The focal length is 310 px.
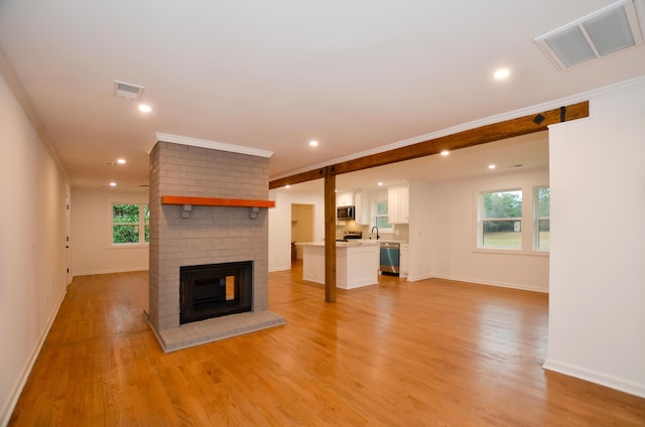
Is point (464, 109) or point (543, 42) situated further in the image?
point (464, 109)

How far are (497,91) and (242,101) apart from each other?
2.27 m

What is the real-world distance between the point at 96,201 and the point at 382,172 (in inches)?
321

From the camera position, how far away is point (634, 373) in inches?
99.9

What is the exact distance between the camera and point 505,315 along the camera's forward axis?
15.3 feet

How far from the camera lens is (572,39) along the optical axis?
6.39 ft

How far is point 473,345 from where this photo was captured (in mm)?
3527

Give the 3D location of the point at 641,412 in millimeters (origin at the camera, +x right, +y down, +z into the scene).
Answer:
(2367, 1477, 2291)

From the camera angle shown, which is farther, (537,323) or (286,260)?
(286,260)

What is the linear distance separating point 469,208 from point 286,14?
22.6 ft

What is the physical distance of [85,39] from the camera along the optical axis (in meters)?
1.91

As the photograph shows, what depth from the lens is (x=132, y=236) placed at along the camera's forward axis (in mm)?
9430

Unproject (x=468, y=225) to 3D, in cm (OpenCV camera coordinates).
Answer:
(350, 28, 741)

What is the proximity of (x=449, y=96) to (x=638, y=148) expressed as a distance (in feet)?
5.17

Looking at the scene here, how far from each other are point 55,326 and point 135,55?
409cm

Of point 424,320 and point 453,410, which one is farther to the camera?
point 424,320

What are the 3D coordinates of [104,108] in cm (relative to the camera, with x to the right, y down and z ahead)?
(-211, -102, 298)

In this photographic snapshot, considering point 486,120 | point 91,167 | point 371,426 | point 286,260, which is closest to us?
point 371,426

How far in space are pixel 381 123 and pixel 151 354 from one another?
11.7 ft

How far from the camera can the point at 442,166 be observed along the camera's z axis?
607 cm

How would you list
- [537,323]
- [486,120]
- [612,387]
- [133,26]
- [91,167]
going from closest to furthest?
1. [133,26]
2. [612,387]
3. [486,120]
4. [537,323]
5. [91,167]

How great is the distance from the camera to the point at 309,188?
29.8 feet

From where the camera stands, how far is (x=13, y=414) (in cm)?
228
